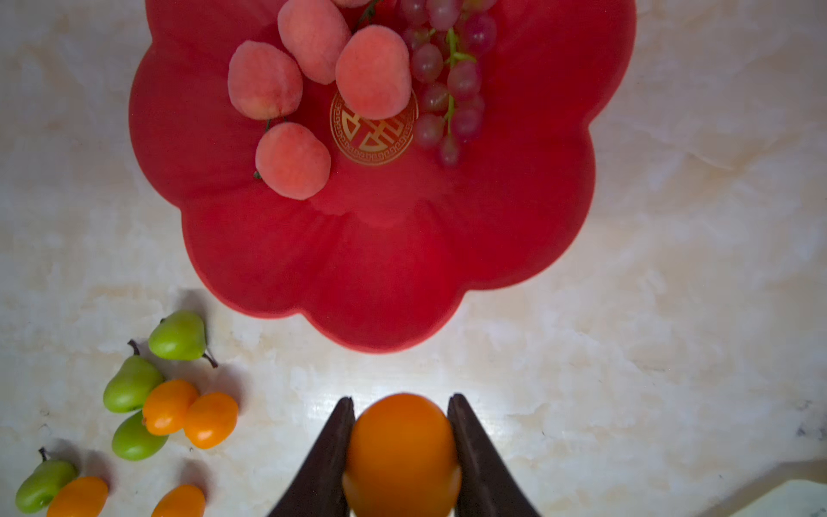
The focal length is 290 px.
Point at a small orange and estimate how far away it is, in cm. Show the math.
Position in the image: (210, 418)
Edges: (193, 403), (228, 435)
Span in the image = sqrt((228 - 193)^2 + (435 - 403)^2) = 47 px
Actual span ≈ 3.1 cm
Distance = focal length * actual span / span in the image = 290 * 3.1 / 47 = 19.1 cm
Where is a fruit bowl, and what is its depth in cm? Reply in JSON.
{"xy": [368, 257], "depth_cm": 18.1}
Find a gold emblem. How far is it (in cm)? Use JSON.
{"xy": [371, 142], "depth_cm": 19.2}
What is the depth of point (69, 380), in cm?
24.3
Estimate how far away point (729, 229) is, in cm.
16.6
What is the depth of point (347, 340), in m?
0.149
